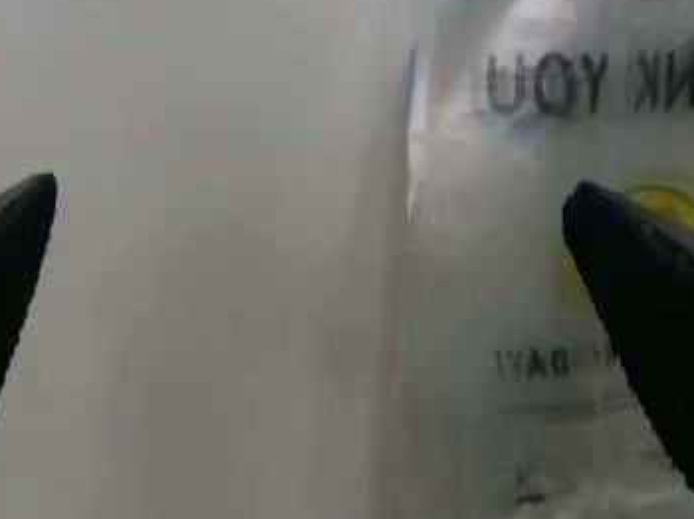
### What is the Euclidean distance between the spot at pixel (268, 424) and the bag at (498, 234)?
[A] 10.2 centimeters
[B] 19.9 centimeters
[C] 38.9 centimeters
[B] 19.9 centimeters

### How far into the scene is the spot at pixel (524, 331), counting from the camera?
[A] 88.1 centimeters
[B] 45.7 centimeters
[B] 45.7 centimeters

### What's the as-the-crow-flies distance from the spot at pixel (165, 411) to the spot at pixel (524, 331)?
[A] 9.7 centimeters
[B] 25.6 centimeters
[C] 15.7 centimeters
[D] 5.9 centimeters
[B] 25.6 centimeters

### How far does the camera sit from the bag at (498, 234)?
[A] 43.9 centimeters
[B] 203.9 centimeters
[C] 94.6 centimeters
[A] 43.9 centimeters

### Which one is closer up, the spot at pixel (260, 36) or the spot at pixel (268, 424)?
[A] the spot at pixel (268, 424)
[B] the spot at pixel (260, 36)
[B] the spot at pixel (260, 36)

